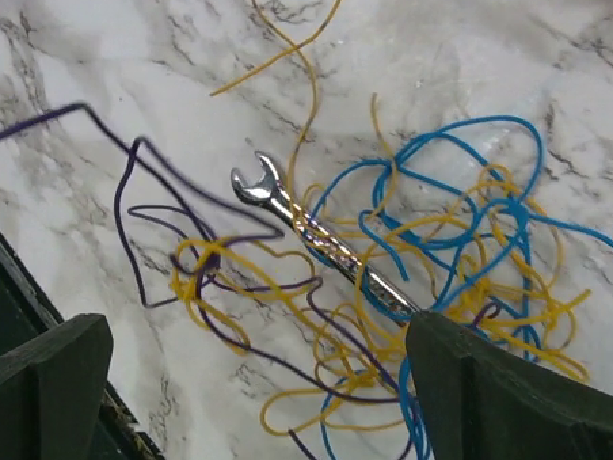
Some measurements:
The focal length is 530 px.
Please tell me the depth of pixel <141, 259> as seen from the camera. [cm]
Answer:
approx. 27.6 centimeters
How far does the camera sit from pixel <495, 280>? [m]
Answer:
approx. 0.217 meters
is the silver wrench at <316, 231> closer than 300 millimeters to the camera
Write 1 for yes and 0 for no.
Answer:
1
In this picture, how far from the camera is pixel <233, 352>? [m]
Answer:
approx. 0.258 meters
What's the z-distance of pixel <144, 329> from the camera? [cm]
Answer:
approx. 27.6 centimeters
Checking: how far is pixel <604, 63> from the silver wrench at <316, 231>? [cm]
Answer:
approx. 12.9 centimeters
